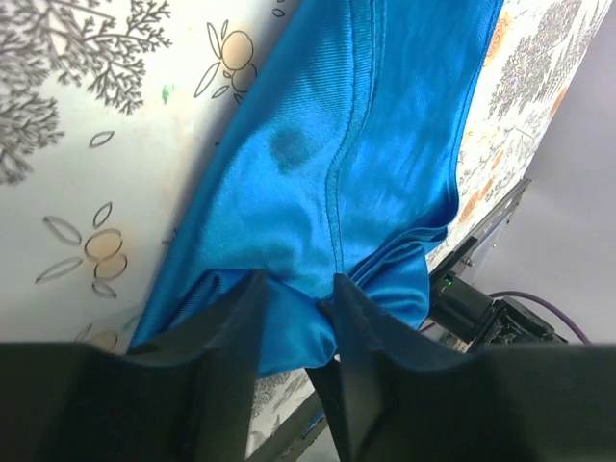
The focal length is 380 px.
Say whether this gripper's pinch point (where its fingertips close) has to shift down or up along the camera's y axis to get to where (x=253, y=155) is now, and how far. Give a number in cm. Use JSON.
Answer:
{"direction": "up", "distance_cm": 4.2}

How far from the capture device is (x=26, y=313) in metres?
0.091

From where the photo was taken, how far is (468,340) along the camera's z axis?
428 mm

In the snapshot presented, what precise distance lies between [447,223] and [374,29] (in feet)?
0.609

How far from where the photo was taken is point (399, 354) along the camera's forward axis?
0.232 ft

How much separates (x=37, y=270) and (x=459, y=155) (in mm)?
272

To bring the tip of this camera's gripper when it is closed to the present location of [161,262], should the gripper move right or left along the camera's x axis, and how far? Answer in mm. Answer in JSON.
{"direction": "left", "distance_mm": 41}

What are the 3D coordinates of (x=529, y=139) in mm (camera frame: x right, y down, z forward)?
(280, -117, 457)

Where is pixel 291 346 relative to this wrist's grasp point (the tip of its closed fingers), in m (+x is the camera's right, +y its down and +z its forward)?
(-0.003, 0.032, 0.018)

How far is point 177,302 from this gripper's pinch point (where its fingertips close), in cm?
4.7

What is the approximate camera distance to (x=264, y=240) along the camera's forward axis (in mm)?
142

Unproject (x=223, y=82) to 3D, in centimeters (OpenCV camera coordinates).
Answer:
(-2.0, -4.0, 9.9)

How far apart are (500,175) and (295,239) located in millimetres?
370

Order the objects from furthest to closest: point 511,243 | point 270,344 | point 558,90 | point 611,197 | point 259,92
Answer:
1. point 511,243
2. point 611,197
3. point 558,90
4. point 270,344
5. point 259,92

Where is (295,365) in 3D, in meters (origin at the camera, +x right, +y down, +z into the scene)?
(-0.002, 0.060, 0.174)

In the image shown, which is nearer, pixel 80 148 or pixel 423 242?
pixel 80 148

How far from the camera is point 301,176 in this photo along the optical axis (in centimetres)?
14.2

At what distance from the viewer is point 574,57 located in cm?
41.2

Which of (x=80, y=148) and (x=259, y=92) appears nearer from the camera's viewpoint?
(x=80, y=148)

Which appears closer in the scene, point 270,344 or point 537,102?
point 270,344

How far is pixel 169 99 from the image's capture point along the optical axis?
0.297 ft

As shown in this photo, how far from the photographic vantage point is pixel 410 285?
0.268 meters

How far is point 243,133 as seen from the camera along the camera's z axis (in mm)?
110

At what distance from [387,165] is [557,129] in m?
0.488

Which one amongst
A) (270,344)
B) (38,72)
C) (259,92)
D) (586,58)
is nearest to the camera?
(38,72)

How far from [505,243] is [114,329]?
722 millimetres

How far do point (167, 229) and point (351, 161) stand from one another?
0.285ft
